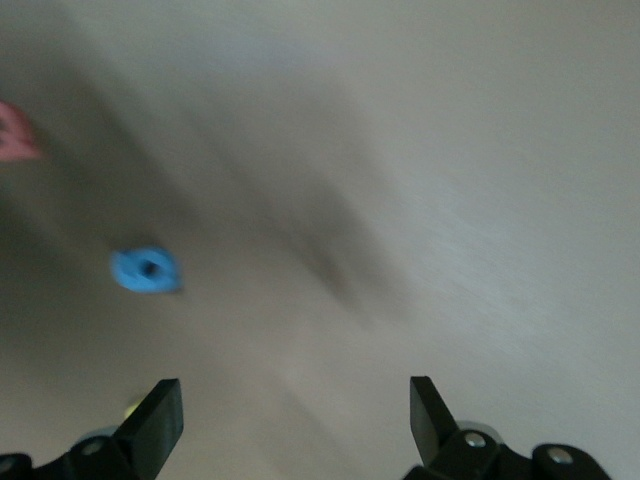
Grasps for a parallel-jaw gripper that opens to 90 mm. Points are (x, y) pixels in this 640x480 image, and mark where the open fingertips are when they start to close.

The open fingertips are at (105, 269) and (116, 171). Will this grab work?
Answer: No

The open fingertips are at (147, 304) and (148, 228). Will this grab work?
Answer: Yes

